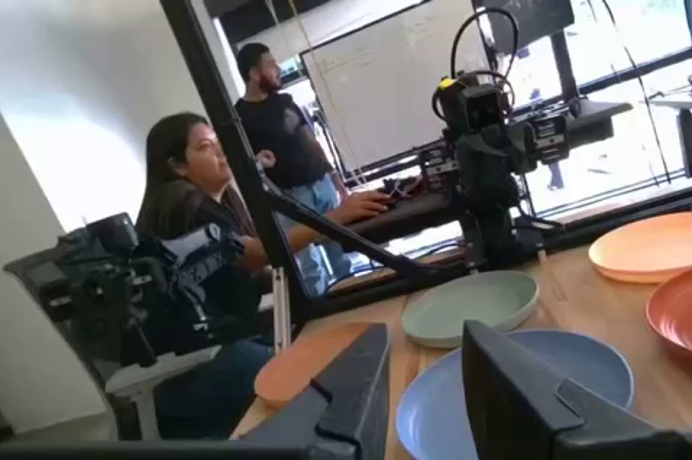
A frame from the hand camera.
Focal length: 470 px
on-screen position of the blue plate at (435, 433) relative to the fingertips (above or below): Below
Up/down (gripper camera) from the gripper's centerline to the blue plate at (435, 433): Down
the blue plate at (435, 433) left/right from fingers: 1.4 inches to the right
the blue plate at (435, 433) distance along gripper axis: 9.4 inches
